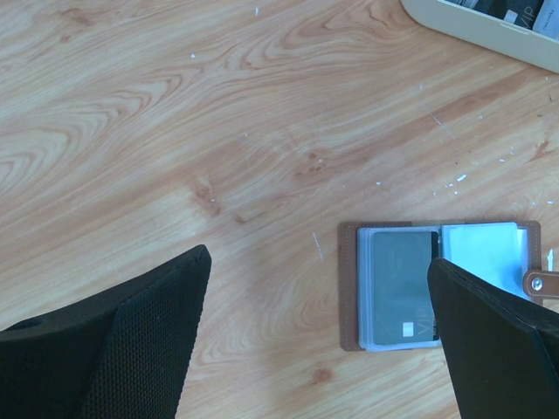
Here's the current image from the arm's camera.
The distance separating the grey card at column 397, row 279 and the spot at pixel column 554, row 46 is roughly 213 millimetres.
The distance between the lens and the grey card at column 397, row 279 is 281 millimetres.
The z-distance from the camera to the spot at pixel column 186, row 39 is 319 millimetres.
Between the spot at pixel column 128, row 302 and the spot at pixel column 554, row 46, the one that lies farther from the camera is the spot at pixel column 554, row 46.
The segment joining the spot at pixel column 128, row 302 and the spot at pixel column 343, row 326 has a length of 233 millimetres.
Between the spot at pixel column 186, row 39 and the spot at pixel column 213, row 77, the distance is 39 millimetres.
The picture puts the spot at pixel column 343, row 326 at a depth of 298 millimetres.
